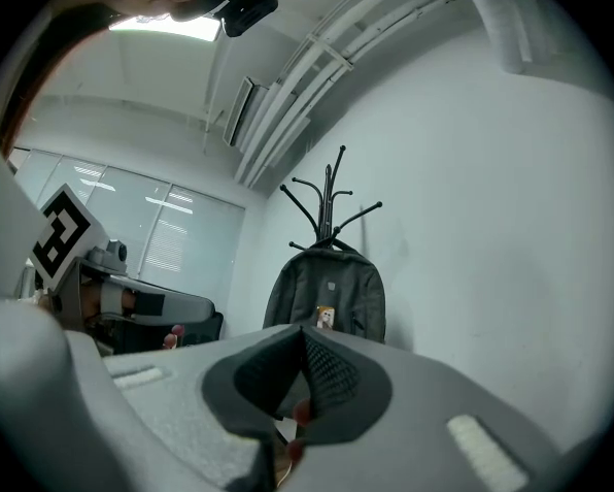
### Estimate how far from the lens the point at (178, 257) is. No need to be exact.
About 1.5 m.

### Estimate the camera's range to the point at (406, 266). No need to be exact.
About 0.5 m.

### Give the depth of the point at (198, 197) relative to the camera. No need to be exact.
About 1.8 m.

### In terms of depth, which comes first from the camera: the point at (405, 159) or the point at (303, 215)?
The point at (405, 159).

